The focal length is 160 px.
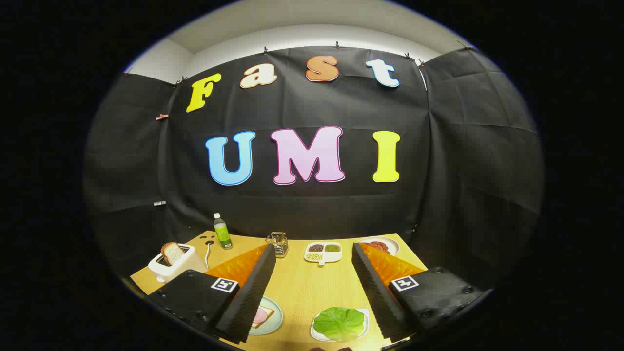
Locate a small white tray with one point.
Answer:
(363, 332)

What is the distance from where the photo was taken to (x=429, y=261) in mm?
768

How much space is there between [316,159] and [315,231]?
0.45 meters

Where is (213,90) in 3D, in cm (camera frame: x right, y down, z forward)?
(-70.7, -72.5, 74.7)

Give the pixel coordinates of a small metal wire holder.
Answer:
[278,243]

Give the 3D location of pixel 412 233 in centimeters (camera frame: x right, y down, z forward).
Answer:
(64.6, 39.9, 88.7)

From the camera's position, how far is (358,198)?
2.721 feet

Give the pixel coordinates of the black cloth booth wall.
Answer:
(463, 146)

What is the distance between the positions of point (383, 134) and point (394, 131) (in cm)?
7.7

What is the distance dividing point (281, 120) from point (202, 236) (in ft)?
3.07

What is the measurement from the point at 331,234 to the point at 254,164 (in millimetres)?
610

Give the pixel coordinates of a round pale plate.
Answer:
(271,319)

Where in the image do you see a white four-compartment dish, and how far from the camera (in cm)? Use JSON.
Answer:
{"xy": [323, 252], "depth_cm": 63.3}

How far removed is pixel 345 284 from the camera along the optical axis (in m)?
0.43

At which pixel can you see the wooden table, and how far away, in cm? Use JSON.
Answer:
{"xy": [302, 287], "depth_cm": 42.7}

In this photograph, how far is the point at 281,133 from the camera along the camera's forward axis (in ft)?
2.55

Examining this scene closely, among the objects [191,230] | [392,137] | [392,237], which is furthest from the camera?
[191,230]

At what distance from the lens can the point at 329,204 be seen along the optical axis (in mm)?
832

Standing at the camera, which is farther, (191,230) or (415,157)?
(191,230)

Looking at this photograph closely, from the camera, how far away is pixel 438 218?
30.60 inches

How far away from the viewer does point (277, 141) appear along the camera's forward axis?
78.4cm

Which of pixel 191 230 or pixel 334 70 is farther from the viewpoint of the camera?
pixel 191 230

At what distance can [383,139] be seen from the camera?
790 mm
